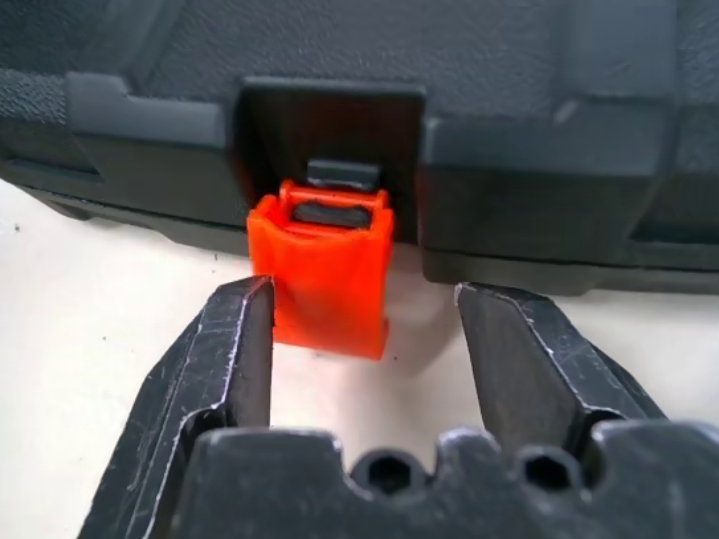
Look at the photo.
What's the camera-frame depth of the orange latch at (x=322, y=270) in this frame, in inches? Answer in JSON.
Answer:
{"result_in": 4.0}
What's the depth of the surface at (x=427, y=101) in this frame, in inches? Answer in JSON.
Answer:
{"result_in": 3.4}
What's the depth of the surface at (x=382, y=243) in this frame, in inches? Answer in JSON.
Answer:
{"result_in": 3.8}
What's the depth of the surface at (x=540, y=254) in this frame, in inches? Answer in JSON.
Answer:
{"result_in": 4.2}
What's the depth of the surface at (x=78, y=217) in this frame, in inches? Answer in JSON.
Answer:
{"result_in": 6.6}
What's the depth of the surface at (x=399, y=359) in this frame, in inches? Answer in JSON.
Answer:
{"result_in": 5.2}
